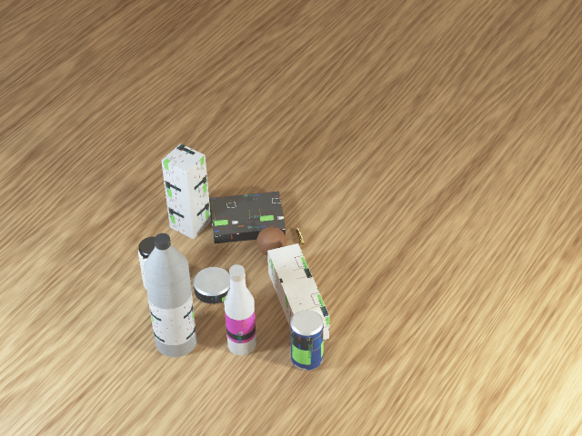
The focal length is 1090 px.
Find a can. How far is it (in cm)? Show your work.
Pixel: (306, 340)
Endpoints: (291, 340), (323, 340)
Size in the image = 323 − 291 = 32 px
True size ≈ 6.4 cm
Depth = focal length × true size / size in the image = 1090 × 6.4 / 32 = 218.0 cm
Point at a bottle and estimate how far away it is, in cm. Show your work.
Pixel: (239, 314)
Endpoints: (224, 310), (253, 309)
Size in the image = √((253 − 224)² + (310 − 309)²) = 29 px
True size ≈ 5.8 cm
Depth = focal length × true size / size in the image = 1090 × 5.8 / 29 = 218.0 cm
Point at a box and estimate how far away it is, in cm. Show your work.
Pixel: (296, 283)
Endpoints: (280, 301), (317, 287)
Size in the image = √((317 − 280)² + (301 − 287)²) = 40 px
True size ≈ 8.5 cm
Depth = focal length × true size / size in the image = 1090 × 8.5 / 40 = 231.6 cm
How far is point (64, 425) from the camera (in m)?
2.142
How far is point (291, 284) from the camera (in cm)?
229.7
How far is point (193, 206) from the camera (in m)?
2.434
